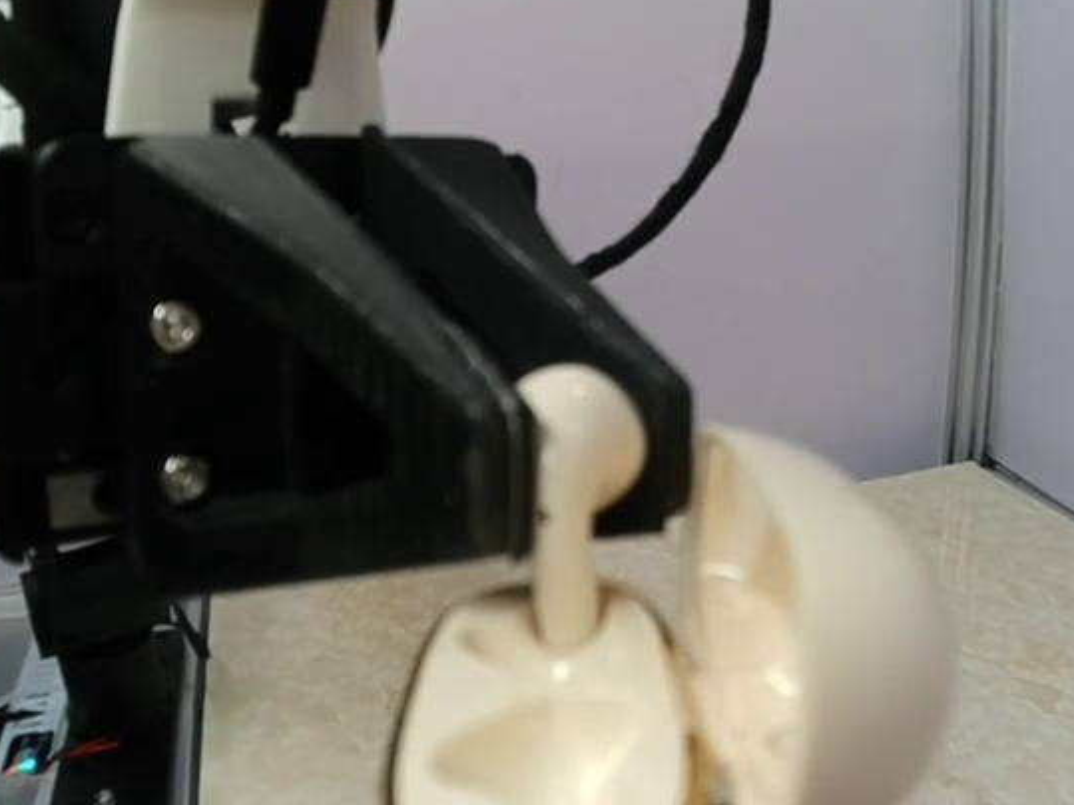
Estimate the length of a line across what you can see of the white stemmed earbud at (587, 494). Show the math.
Real size: about 2.6 cm
Endpoints: (581, 366), (595, 631)
Size in pixels = sqrt((595 - 581)^2 + (631 - 366)^2) = 265 px
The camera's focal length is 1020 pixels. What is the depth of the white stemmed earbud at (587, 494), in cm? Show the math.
Distance from the camera = focal length * real size / size in pixels = 1020 * 2.6 / 265 = 10.0 cm
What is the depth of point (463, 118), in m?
0.783
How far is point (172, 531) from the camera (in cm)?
13.2
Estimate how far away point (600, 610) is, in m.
0.099
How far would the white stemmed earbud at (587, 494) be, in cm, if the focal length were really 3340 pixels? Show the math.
Distance from the camera = focal length * real size / size in pixels = 3340 * 2.6 / 265 = 32.8 cm
